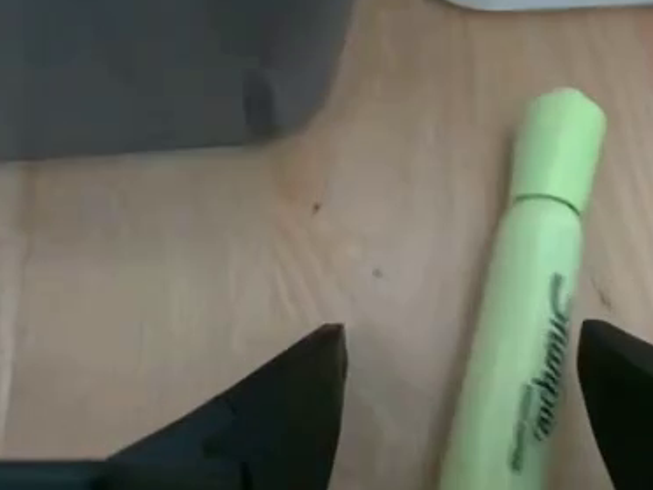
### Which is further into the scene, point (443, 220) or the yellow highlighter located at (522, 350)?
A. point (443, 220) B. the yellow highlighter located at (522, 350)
A. point (443, 220)

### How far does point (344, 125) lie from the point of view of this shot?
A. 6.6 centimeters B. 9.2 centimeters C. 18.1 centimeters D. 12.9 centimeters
D. 12.9 centimeters

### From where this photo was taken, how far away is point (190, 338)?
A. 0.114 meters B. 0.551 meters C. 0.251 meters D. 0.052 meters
A. 0.114 meters

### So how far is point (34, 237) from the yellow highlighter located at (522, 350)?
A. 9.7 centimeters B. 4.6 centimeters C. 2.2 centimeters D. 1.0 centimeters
A. 9.7 centimeters

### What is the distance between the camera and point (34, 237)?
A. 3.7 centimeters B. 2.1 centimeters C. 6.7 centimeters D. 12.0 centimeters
D. 12.0 centimeters

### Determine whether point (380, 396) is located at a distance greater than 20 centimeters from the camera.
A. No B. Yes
A. No

